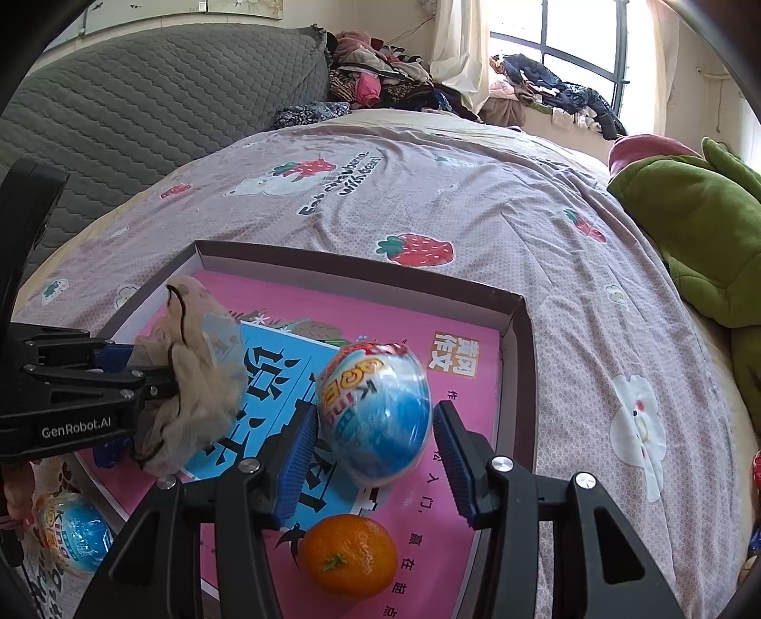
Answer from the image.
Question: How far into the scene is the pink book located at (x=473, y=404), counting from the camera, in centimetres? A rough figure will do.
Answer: About 16 cm

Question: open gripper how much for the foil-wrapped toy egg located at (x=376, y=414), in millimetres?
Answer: About 45 mm

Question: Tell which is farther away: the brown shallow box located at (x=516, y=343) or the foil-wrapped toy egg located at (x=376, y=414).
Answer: The brown shallow box

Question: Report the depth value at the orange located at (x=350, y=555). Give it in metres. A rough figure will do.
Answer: About 0.08 m

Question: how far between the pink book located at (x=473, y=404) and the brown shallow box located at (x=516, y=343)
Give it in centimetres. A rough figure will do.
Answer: About 5 cm

